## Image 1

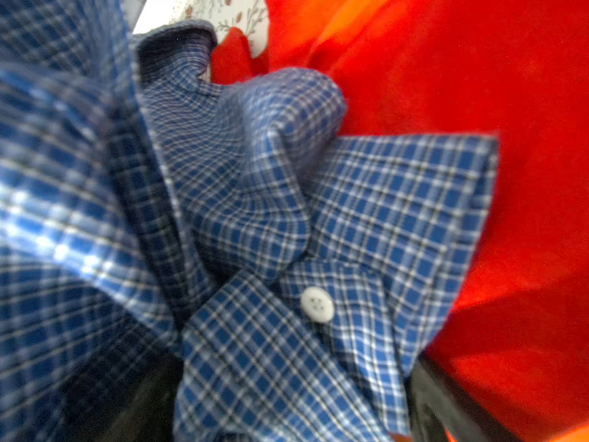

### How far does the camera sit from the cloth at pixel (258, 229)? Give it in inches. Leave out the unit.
3.5

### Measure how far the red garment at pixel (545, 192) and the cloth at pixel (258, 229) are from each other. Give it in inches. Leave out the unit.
3.3

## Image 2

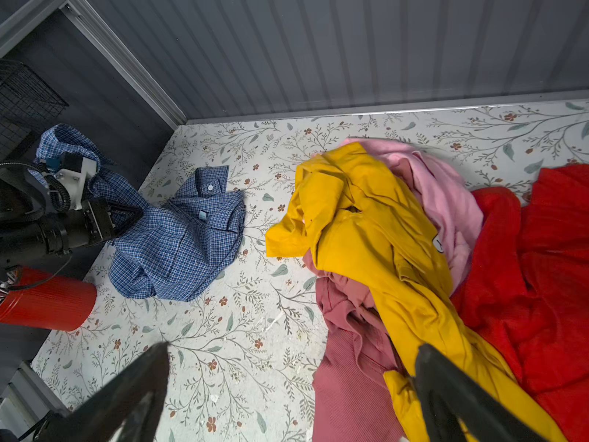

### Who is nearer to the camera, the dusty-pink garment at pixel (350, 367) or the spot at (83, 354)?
dusty-pink garment at pixel (350, 367)

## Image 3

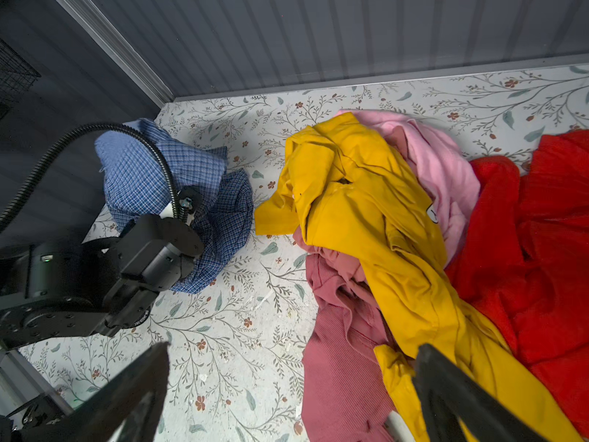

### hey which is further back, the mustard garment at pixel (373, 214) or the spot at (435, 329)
mustard garment at pixel (373, 214)

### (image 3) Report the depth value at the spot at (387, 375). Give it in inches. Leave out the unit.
10.0

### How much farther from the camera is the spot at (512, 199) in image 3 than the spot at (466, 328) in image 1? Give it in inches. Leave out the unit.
8.6

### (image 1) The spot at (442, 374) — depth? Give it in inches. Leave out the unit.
3.1

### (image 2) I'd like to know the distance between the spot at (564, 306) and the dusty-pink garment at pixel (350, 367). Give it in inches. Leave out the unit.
8.6

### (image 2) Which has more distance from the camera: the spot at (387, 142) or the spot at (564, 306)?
spot at (387, 142)

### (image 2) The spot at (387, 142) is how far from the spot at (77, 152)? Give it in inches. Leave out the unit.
20.8

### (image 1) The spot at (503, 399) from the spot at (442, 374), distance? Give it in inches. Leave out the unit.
0.7

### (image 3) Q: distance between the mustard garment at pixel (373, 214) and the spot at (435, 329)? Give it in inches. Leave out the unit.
4.7

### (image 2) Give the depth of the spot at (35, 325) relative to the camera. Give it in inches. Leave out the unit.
20.4

